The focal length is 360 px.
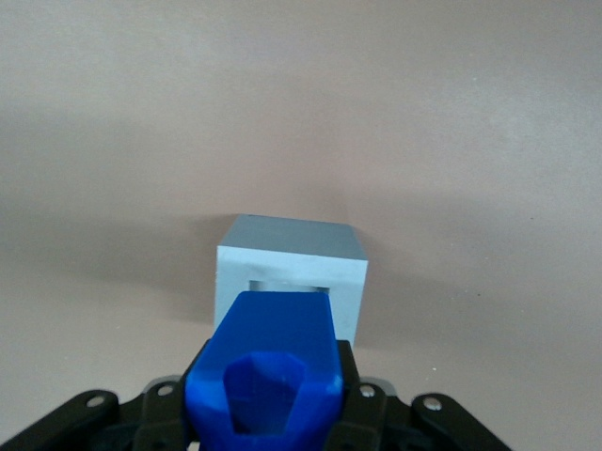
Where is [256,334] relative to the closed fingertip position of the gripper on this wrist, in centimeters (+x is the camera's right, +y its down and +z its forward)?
(-0.8, -1.4, -2.4)

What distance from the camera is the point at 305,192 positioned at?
284mm

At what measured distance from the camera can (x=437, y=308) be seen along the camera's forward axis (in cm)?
31.5

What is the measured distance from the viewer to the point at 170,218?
0.287m

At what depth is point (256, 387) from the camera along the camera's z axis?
117 mm

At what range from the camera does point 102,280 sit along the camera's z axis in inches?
11.84

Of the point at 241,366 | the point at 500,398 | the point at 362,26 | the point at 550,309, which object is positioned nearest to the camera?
the point at 241,366

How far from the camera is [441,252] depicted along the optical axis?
0.300 meters

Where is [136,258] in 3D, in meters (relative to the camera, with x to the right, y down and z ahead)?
(-0.138, 0.027, 0.296)

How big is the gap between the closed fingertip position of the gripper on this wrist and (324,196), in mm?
153

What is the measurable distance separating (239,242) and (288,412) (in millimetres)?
123

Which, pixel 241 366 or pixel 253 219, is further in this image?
pixel 253 219

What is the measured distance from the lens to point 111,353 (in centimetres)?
32.1

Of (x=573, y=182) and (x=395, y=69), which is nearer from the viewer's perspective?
(x=395, y=69)

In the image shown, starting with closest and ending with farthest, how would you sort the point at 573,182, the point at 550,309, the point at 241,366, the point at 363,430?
the point at 363,430 → the point at 241,366 → the point at 573,182 → the point at 550,309

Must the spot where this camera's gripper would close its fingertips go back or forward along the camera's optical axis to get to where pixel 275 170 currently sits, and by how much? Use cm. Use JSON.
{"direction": "forward", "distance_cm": 12.3}

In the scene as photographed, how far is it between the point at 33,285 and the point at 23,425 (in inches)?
5.87

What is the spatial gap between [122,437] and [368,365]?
26.8cm

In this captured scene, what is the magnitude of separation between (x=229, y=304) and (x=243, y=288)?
0.014m

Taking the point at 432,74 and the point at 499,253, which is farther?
the point at 499,253

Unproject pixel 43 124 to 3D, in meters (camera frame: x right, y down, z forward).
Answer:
(-0.193, -0.075, 0.265)

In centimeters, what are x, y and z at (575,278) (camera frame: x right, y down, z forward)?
(23.3, 4.6, 31.0)

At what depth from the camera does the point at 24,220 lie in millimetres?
285

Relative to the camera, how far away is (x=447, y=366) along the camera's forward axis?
1.089 ft

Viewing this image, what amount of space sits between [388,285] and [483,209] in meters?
0.099

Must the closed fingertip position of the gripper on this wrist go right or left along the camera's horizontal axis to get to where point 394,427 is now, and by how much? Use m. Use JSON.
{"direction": "right", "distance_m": 0.034}

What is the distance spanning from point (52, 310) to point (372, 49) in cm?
33.5
